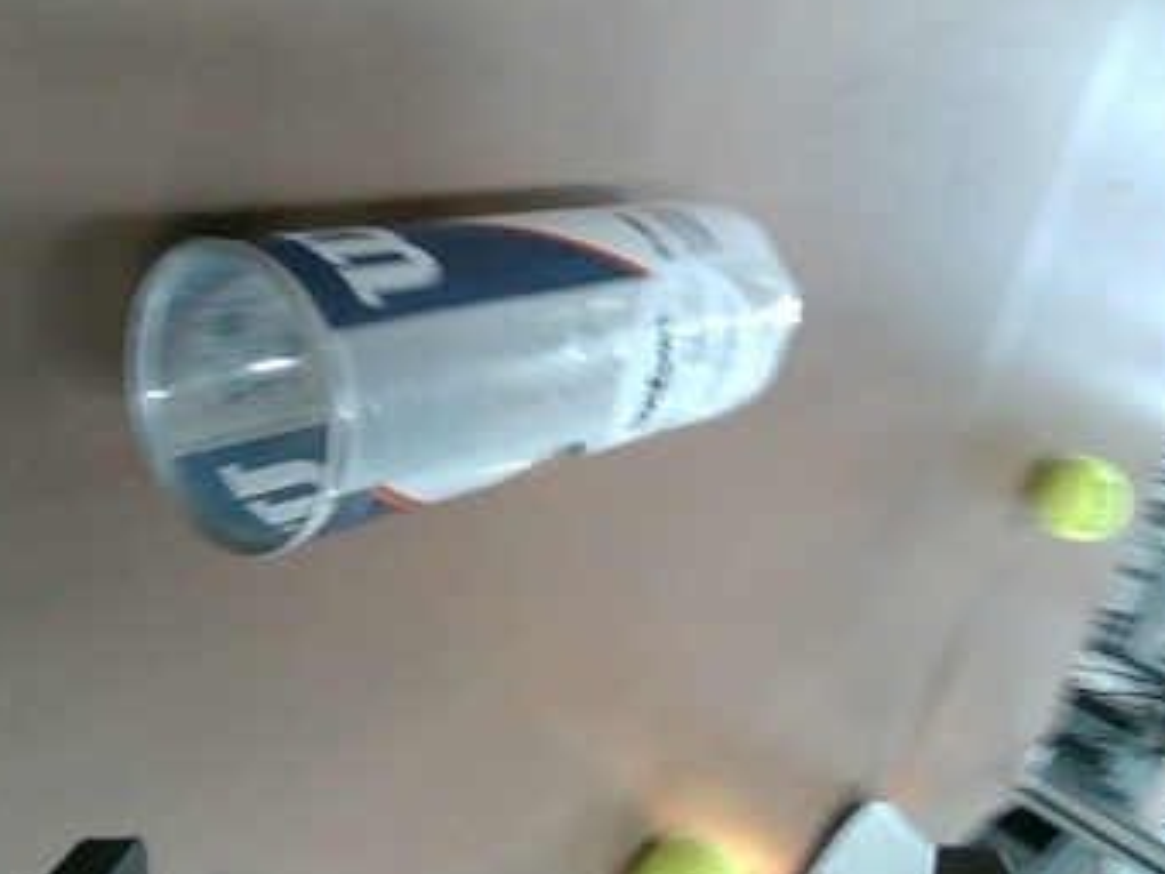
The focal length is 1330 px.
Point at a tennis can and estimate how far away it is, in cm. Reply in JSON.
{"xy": [327, 378], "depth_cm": 29.2}
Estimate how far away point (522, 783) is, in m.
0.601
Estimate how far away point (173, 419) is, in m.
0.330
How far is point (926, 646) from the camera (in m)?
1.052
